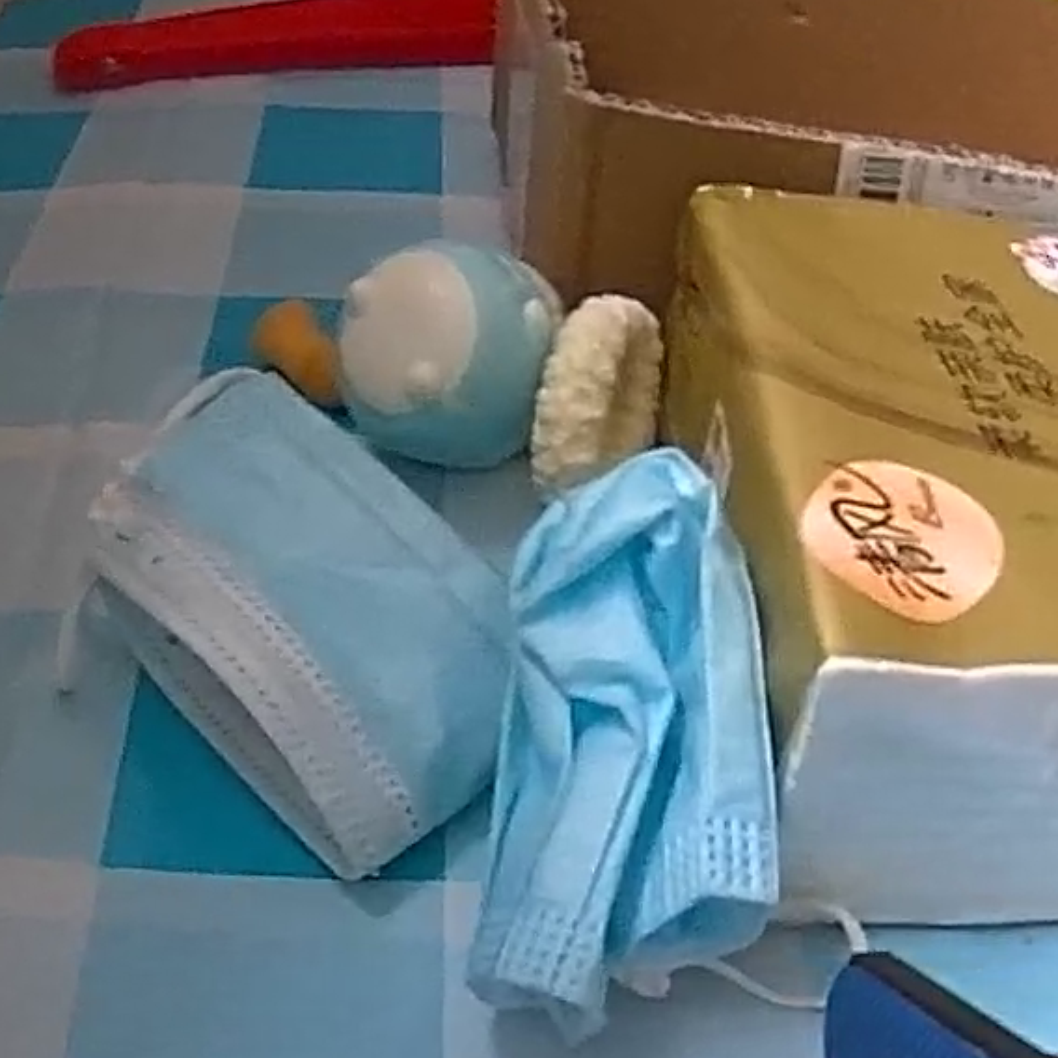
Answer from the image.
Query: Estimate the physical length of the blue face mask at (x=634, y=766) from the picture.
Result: Roughly 7.8 cm
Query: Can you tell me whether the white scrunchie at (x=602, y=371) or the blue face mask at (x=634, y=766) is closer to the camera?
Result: The blue face mask
